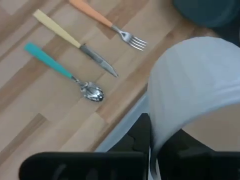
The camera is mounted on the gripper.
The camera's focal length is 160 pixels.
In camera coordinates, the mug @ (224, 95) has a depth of 6.5 centimeters.
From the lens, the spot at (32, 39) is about 36.5 centimeters away.
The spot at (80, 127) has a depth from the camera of 37.9 centimeters.
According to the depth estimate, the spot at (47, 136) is 37.0 centimeters from the camera.
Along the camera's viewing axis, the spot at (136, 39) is 39.3 centimeters out.
